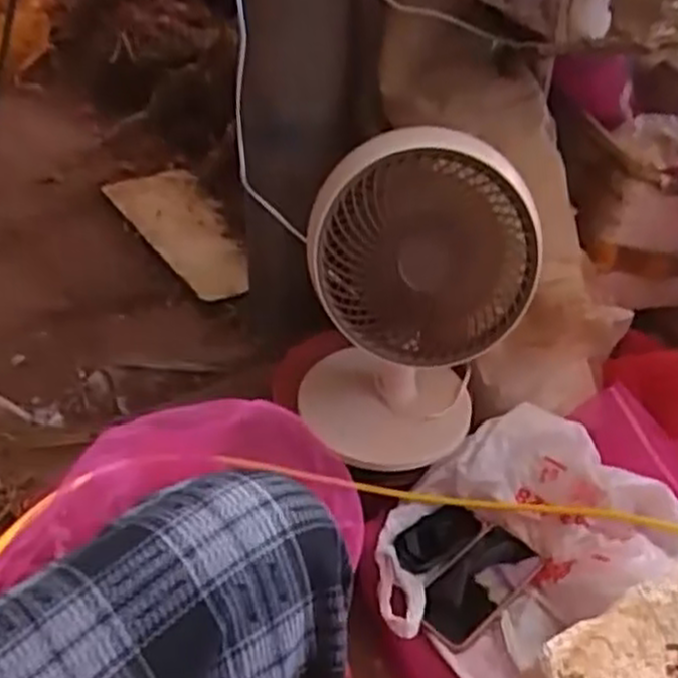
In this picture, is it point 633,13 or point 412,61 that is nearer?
point 633,13

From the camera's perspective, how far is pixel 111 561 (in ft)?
1.395

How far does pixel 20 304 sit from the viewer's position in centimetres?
145.9

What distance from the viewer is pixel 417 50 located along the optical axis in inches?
40.97

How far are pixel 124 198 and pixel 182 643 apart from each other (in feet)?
4.530

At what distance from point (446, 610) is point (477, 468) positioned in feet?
1.306

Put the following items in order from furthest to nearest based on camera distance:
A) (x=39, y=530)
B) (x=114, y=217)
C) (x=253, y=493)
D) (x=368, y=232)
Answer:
(x=114, y=217) > (x=368, y=232) > (x=39, y=530) > (x=253, y=493)

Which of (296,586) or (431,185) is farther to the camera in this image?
(431,185)

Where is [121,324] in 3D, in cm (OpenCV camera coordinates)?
(-37.0, -2.1, 142.6)

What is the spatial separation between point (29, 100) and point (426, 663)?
5.179 ft

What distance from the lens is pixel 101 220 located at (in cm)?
161.7

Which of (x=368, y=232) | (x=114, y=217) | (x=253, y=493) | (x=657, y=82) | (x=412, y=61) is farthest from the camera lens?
(x=114, y=217)

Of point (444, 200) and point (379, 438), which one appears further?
point (379, 438)

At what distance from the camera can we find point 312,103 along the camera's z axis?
1113mm

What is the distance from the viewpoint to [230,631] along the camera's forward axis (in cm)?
41.4

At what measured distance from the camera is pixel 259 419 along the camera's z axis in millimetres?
697

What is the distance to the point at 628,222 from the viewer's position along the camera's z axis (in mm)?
1188

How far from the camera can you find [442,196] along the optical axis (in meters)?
0.795

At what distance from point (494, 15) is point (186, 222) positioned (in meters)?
0.800

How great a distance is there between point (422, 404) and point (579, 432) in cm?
19.4

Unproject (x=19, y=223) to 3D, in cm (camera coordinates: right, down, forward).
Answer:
(-61.3, -21.8, 163.9)

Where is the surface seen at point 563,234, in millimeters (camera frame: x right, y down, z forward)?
(281, -128, 991)

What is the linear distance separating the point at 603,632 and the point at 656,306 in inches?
37.34
